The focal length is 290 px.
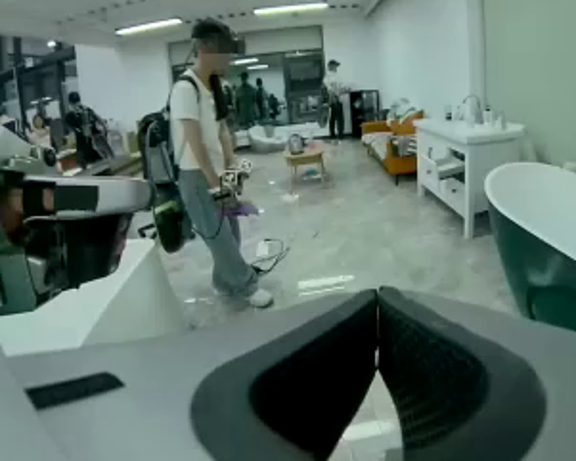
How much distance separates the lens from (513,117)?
1.67 meters

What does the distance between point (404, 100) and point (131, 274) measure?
12.560 ft

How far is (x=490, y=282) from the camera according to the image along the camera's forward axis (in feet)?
4.73

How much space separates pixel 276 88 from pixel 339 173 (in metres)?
2.33

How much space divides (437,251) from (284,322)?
2019mm

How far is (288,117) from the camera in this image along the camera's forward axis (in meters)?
5.08

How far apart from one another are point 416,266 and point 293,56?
4339mm

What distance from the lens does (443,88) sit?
248.2cm

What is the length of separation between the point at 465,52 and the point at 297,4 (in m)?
3.04

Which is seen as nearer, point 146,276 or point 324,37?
point 146,276

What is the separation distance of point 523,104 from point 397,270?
5.174 ft

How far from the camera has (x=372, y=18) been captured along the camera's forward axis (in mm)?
4164

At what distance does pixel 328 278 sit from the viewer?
1891 millimetres

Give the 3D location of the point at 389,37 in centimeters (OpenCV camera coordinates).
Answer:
(150.7, -310.8, 376.8)

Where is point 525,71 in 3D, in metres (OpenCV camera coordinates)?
(1.675, -1.086, 1.381)

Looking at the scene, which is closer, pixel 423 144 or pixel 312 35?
pixel 423 144

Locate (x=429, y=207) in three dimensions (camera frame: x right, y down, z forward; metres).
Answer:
(1.265, -0.165, 2.422)

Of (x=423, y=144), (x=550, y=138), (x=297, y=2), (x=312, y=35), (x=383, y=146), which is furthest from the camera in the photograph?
(x=312, y=35)

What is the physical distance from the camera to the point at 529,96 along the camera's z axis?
1.43 meters

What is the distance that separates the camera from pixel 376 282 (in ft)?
5.73

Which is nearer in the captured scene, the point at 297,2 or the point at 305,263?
the point at 305,263

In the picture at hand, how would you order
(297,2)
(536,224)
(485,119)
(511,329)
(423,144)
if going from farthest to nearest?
(297,2), (423,144), (485,119), (536,224), (511,329)

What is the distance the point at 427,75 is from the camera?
2.77 m
